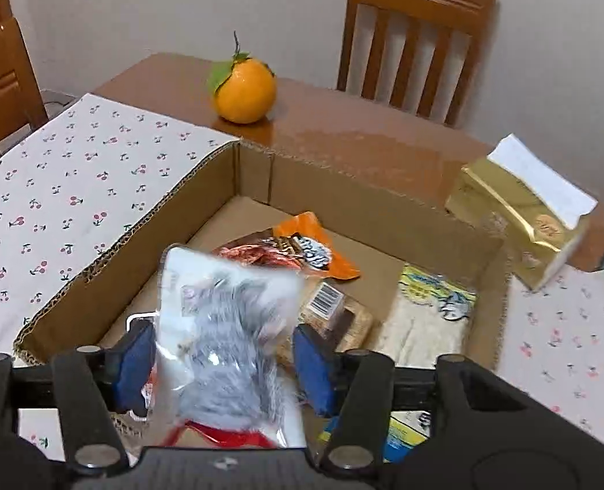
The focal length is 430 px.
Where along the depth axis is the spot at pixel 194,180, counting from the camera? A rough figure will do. It's about 325 mm away.
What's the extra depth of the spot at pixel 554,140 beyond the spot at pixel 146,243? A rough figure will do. My estimate is 788 mm.
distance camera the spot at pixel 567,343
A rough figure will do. It's roughly 340 mm from the lens.
